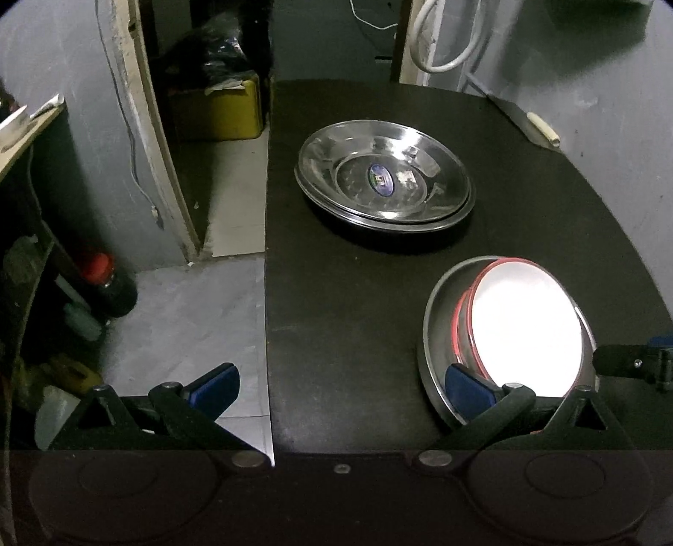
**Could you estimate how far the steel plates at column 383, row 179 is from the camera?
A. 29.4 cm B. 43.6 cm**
A

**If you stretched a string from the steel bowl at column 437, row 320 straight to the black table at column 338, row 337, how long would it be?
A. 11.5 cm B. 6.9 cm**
B

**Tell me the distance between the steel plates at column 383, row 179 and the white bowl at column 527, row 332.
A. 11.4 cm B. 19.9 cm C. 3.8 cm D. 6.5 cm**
B

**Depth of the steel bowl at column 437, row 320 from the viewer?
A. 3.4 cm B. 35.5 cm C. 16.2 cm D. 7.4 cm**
C

